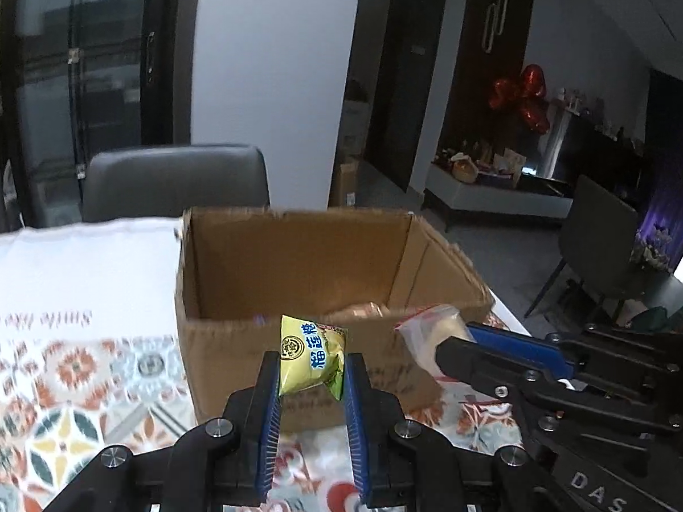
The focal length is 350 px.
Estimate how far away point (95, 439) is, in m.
0.253
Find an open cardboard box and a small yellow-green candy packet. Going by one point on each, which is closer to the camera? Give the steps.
Open cardboard box: at (232, 338), depth ~ 19.9 cm
Small yellow-green candy packet: at (311, 355), depth ~ 11.2 cm
Comparison: 11.2 < 19.9
Answer: small yellow-green candy packet
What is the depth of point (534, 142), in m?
2.443
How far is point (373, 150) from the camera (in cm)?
343.2
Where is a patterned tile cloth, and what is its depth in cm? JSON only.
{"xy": [32, 400], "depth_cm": 26.3}
